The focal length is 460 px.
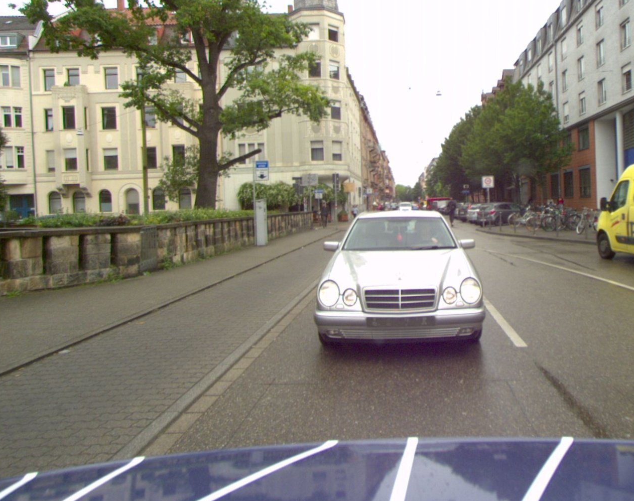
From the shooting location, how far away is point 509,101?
3825cm

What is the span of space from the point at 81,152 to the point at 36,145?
4.59 m

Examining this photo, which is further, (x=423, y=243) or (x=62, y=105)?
(x=62, y=105)

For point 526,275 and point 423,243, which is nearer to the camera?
point 423,243

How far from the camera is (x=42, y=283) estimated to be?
9.46 meters

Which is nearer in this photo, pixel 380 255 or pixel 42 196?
pixel 380 255

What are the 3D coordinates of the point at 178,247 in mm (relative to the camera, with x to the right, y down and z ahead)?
(-3277, -141, 12683)

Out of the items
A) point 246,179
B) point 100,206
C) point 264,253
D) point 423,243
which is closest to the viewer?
point 423,243

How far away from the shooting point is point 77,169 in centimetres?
4457

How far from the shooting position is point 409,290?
4506mm

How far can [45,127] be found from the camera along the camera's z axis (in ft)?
150

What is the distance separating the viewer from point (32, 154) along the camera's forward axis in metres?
46.1

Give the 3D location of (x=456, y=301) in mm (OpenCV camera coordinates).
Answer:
(1399, 503, 4322)

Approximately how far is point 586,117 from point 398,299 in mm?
34765

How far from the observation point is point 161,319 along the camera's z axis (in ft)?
25.4

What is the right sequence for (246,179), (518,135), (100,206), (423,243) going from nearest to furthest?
(423,243) < (518,135) < (246,179) < (100,206)

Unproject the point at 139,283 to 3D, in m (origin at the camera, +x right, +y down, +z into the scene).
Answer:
(-3.55, 0.65, 10.89)

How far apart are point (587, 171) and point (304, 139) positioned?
2379cm

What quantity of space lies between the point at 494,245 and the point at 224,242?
9527mm

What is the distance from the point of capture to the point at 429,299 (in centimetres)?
430

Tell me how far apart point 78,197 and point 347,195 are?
23.7m

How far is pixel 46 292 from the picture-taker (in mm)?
9445

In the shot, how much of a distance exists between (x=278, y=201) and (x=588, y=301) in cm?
3481
